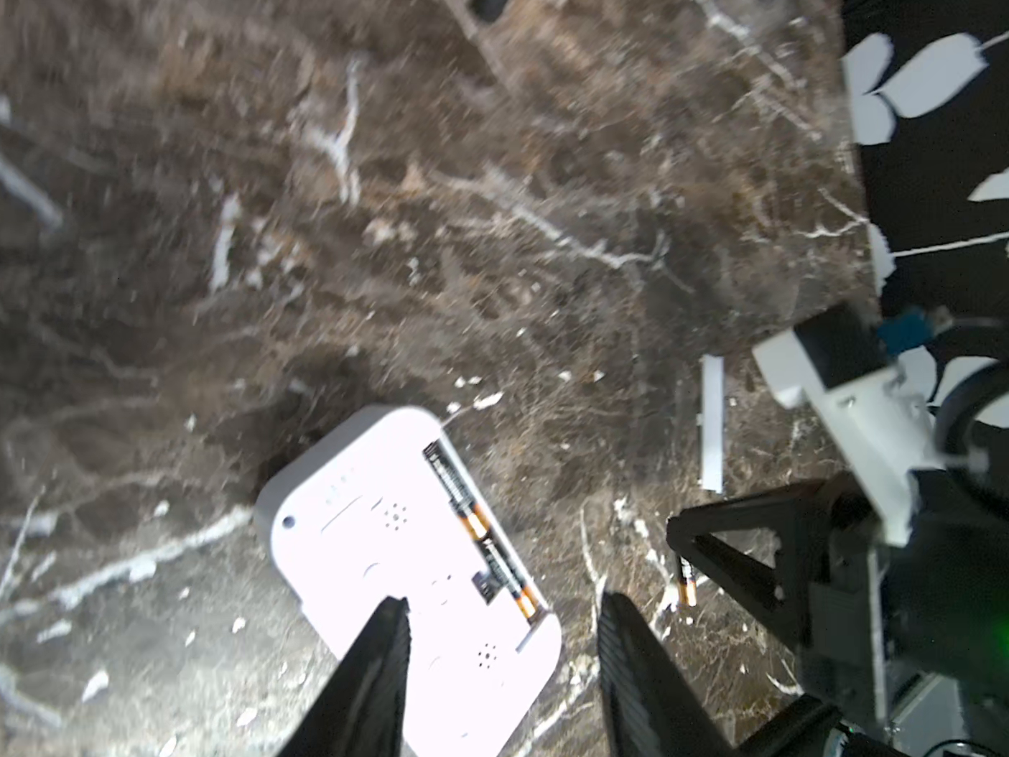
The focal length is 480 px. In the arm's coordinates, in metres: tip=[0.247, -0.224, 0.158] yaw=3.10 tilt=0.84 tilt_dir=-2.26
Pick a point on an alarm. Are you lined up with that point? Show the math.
Alarm: at (388, 543)
Where the gripper would land, going straight down: (345, 529)
Offset right in the picture: about 0.017 m
Offset up in the picture: about -0.006 m
Picture right, in the arm's axes = (cos(yaw), sin(yaw)) = (cos(3.10), sin(3.10)) = (-0.999, 0.042)
Picture up, in the arm's axes = (-sin(yaw), cos(yaw)) = (-0.042, -0.999)
Move = offset right * picture right + offset up * picture up = 0.017 * (-0.999, 0.042) + (-0.006) * (-0.042, -0.999) = (-0.017, 0.007) m
Goal = tip + move = (0.247, -0.224) + (-0.017, 0.007) = (0.230, -0.217) m
Length of the move = sqrt((-0.017)^2 + 0.007^2) = 0.018 m
Lined up (within 0.02 m)? 0.018 < 0.02, so yes
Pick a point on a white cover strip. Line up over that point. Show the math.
White cover strip: at (711, 423)
Where the gripper would land, going straight down: (345, 529)
Offset right in the picture: about 0.291 m
Offset up in the picture: about 0.037 m
Picture right, in the arm's axes = (cos(yaw), sin(yaw)) = (cos(3.10), sin(3.10)) = (-0.999, 0.042)
Picture up, in the arm's axes = (-sin(yaw), cos(yaw)) = (-0.042, -0.999)
Move = offset right * picture right + offset up * picture up = 0.291 * (-0.999, 0.042) + 0.037 * (-0.042, -0.999) = (-0.292, -0.025) m
Goal = tip + move = (0.247, -0.224) + (-0.292, -0.025) = (-0.045, -0.249) m
Length of the move = sqrt((-0.292)^2 + (-0.025)^2) = 0.293 m
Lined up before the move (within 0.02 m)? 0.293 >= 0.02, so no
